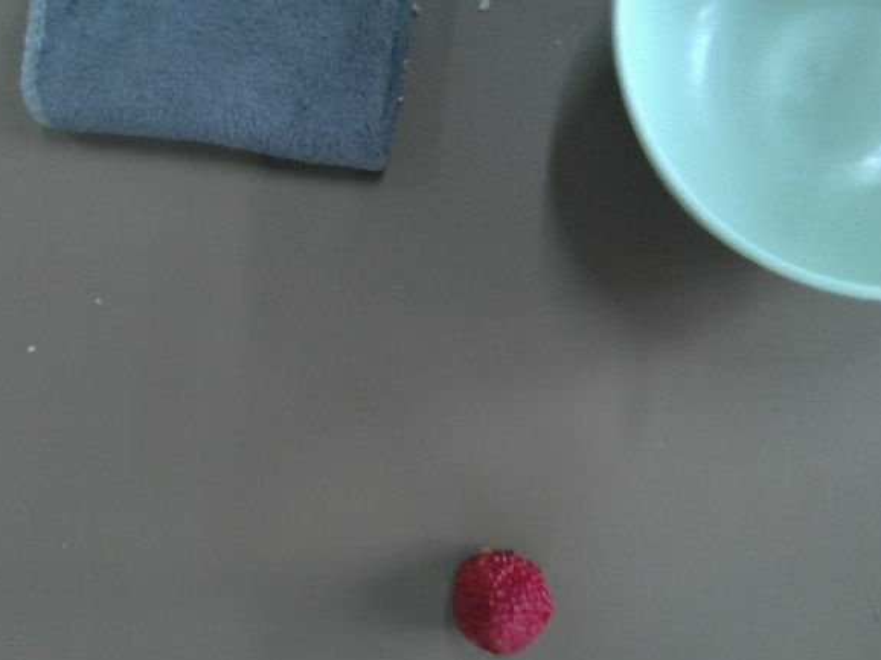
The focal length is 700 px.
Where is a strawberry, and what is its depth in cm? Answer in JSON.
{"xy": [503, 598], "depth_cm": 21.5}
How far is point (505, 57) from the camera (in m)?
0.23
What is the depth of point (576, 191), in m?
0.23
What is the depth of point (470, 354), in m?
0.24
